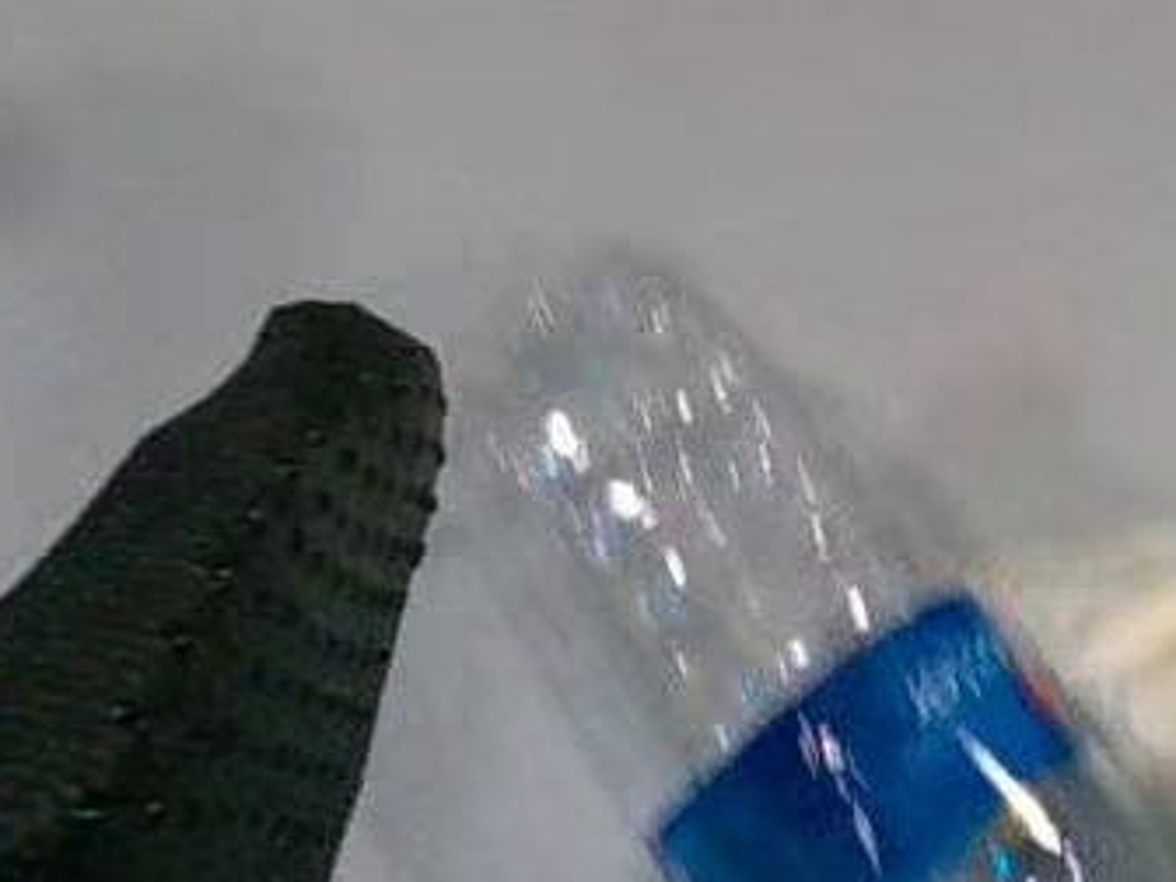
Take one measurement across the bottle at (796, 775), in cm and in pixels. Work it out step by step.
Physical size ≈ 4.7 cm
Opposite edges: (661, 865), (1006, 637)
Apparent size = √((1006 − 661)² + (865 − 637)²) = 414 px
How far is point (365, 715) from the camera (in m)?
0.08
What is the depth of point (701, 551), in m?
0.22
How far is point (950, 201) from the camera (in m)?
0.28
